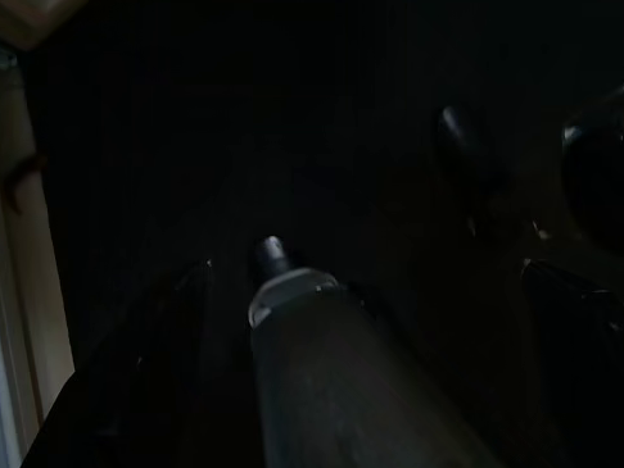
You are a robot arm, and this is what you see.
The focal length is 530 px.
closer one (the spot at x=19, y=155, the spot at x=147, y=328): spot at x=147, y=328
distance camera to the spot at x=439, y=33 (m): 0.633
the spot at x=117, y=426 z-depth (m): 0.068
the spot at x=25, y=212 ↔ the spot at x=147, y=328 distance (m): 0.583
camera range to the spot at x=25, y=212 (m): 0.588
the spot at x=316, y=417 depth (from camera) (m): 0.147
estimated depth of the spot at x=49, y=263 (m): 0.598
